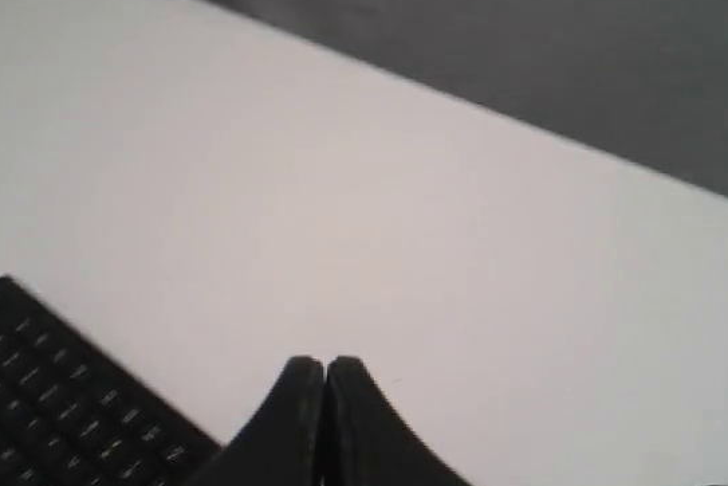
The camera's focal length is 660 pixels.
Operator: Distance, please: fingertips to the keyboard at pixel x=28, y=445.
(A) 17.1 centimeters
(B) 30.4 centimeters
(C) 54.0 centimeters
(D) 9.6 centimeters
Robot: B
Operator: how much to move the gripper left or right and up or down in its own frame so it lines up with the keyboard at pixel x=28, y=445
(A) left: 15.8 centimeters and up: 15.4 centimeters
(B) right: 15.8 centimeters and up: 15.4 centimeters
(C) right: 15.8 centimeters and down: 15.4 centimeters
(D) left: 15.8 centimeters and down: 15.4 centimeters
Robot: D
